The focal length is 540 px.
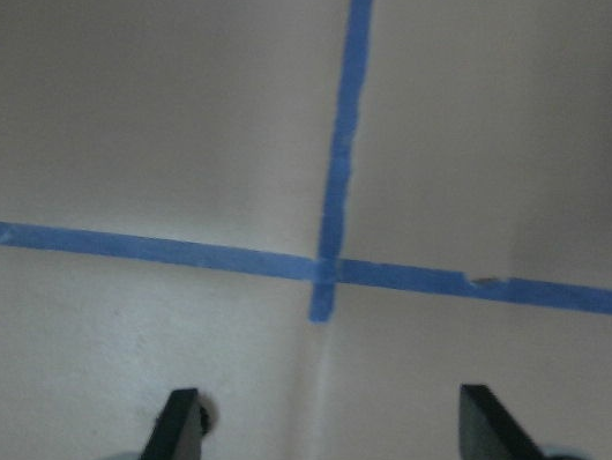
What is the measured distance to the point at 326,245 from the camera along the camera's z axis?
0.219m

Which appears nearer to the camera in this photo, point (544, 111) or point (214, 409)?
point (544, 111)

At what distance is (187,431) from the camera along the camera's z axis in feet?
0.438

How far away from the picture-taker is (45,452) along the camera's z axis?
0.779 ft

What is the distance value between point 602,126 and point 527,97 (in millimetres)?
30

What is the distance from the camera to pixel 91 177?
22.3 centimetres

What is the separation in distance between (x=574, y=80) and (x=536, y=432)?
0.139m

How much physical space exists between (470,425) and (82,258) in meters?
0.166

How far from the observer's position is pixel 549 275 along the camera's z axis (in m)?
0.214

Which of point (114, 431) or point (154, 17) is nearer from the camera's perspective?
point (154, 17)

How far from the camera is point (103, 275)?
227 mm

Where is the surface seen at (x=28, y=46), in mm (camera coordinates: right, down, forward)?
(-116, -77, 219)

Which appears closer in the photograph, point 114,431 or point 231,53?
point 231,53

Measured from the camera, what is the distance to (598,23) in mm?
202

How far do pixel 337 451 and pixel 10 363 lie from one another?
0.484 ft

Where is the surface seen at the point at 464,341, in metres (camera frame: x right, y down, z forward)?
(0.064, 0.045, 0.219)

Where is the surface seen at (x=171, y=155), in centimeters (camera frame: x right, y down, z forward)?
(-5.6, -3.1, 21.9)

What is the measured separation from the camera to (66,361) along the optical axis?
0.761 feet

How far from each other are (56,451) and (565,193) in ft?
0.789

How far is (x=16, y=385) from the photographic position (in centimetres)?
23.5

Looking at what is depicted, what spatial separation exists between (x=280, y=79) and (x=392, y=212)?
0.069m
